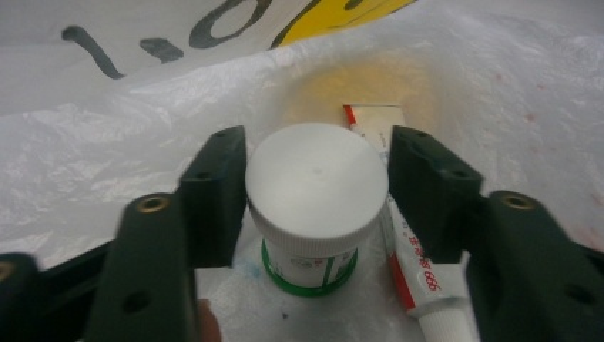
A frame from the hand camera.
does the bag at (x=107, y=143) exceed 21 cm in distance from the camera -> no
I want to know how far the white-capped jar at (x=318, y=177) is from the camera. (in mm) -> about 78 mm
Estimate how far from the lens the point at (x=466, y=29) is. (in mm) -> about 239 mm
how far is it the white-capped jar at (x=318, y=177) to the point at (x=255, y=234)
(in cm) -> about 5.8 cm
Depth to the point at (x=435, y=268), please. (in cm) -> about 10.8 cm
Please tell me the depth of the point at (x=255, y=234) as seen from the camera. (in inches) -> about 4.9 in
